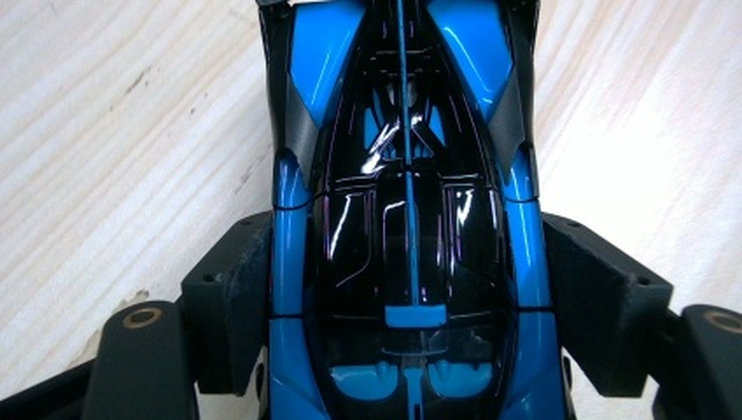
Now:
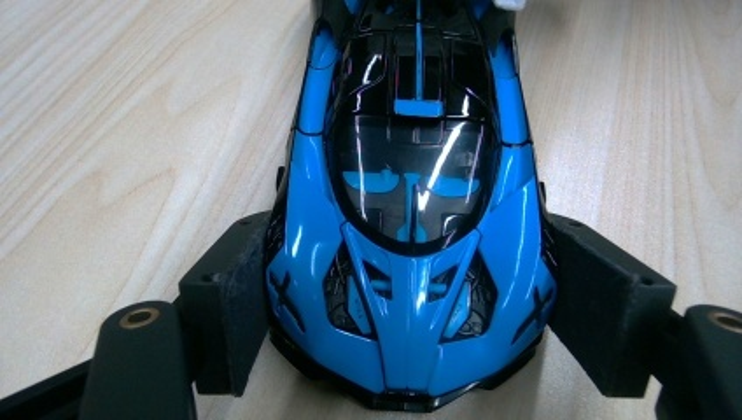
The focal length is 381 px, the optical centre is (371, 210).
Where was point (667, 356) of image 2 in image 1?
on the gripper
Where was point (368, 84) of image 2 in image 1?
moved
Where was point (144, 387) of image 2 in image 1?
on the gripper
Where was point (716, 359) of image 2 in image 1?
on the gripper
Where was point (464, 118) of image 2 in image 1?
moved
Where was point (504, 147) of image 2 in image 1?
moved
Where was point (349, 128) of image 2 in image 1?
moved
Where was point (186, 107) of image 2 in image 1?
out of view
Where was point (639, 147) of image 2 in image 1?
out of view
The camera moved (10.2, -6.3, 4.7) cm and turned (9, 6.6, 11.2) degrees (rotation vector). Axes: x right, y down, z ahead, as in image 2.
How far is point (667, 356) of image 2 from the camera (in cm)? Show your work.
In image 1: it moves with the camera, so can't triangulate
Depth ≈ 5.9 cm
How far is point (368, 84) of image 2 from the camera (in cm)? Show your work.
In image 1: it moved, so can't triangulate
Depth ≈ 8.8 cm
